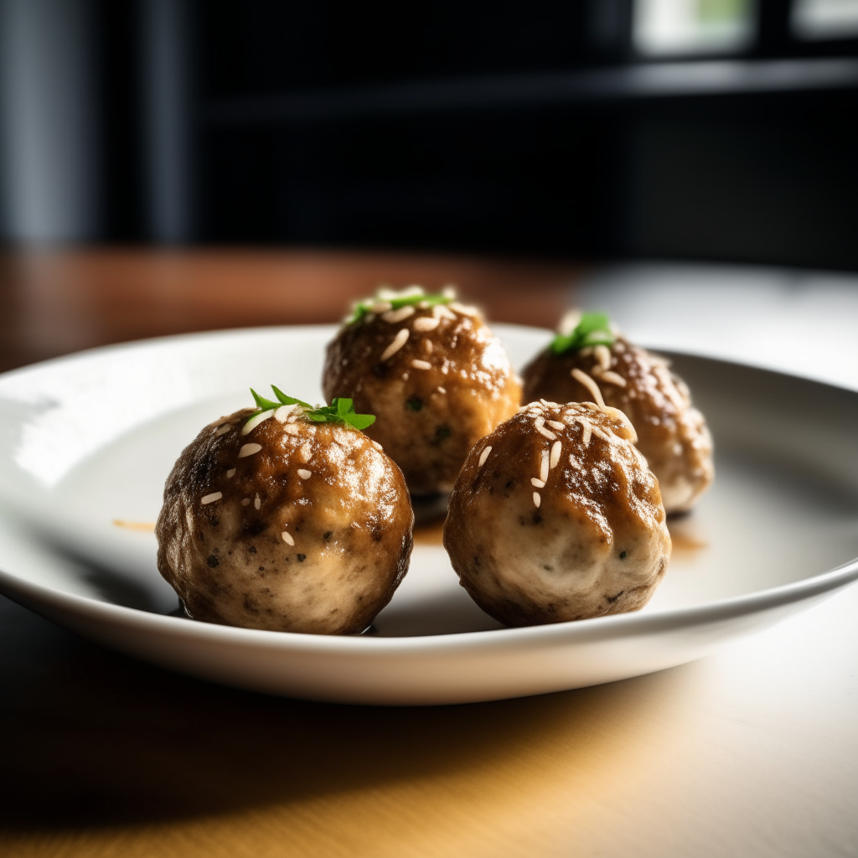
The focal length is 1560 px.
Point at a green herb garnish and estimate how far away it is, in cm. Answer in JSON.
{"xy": [317, 411], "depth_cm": 28.3}
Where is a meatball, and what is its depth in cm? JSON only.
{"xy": [284, 524], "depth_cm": 26.4}
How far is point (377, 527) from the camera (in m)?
0.273
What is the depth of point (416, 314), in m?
0.346
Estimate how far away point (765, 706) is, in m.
0.258
